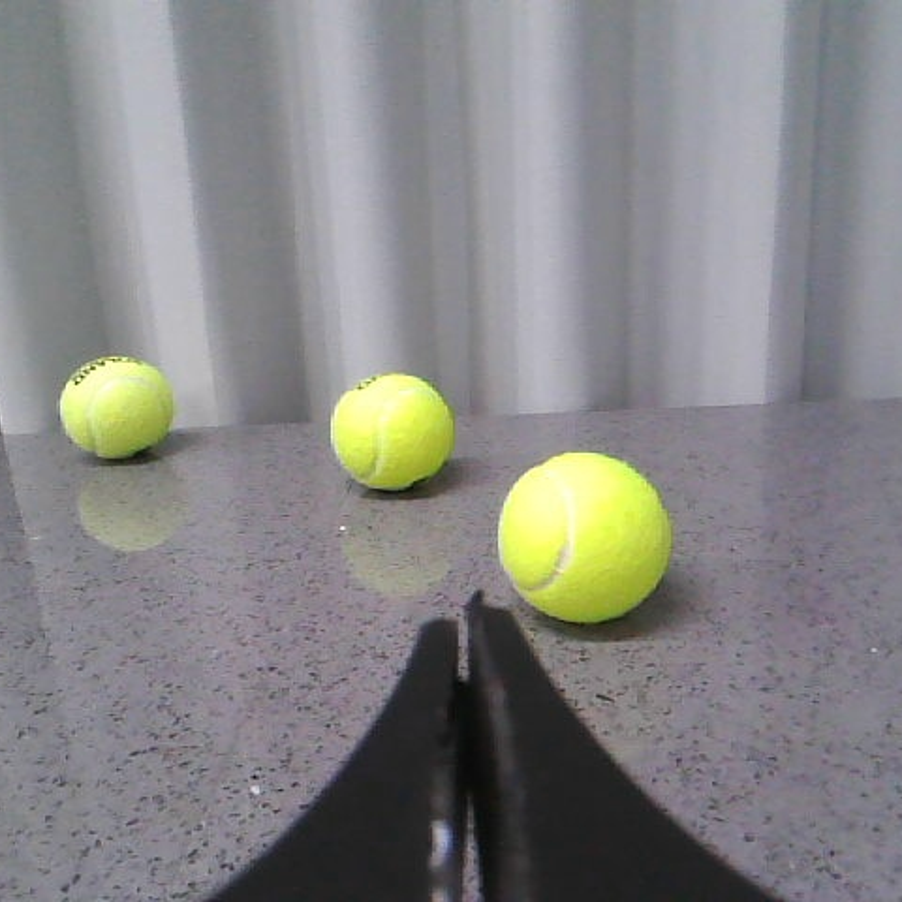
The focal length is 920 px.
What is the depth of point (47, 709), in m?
0.326
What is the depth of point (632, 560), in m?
0.340
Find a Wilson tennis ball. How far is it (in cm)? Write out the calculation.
Position in the image: (117, 403)
Opposite edges: (65, 431), (166, 381)
Span in pixels = √((166 - 65)² + (431 - 381)²) = 113 px
Actual span ≈ 6.9 cm
Distance from the camera = focal length × actual span / span in pixels = 920 × 6.9 / 113 = 56.2 cm
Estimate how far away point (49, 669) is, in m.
0.352
